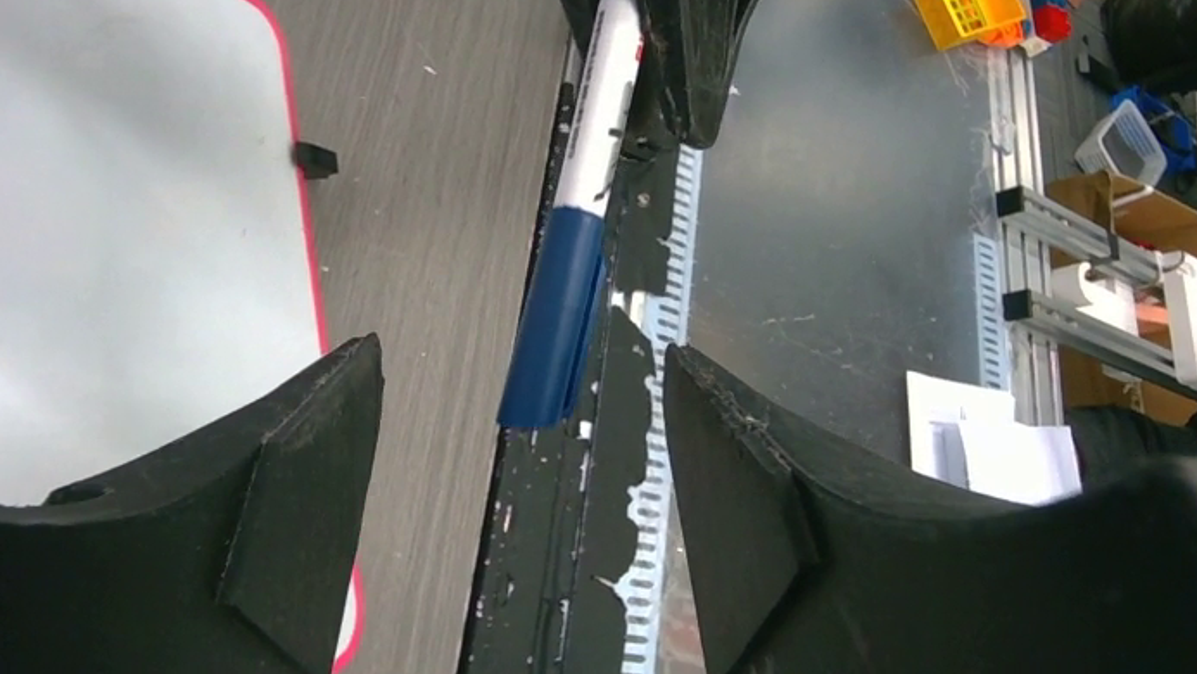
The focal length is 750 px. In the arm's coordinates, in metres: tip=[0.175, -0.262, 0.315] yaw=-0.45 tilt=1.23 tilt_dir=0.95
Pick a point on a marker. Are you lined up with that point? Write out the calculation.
Marker: at (560, 311)
Where the gripper would land, going straight down: (519, 355)
Offset right in the image ≈ 0.000 m
Offset up in the image ≈ 0.004 m
Image right, in the arm's axes = (cos(yaw), sin(yaw)) = (cos(-0.45), sin(-0.45)) = (0.900, -0.435)
Image up, in the arm's axes = (-sin(yaw), cos(yaw)) = (0.435, 0.900)
Move = offset right × image right + offset up × image up = 0.000 × (0.900, -0.435) + 0.004 × (0.435, 0.900) = (0.002, 0.004) m
Target = tip + move = (0.175, -0.262) + (0.002, 0.004) = (0.177, -0.258) m
Distance to move = √(0.002² + 0.004²) = 0.004 m
Lined up (within 0.02 m)? 0.004 < 0.02, so yes
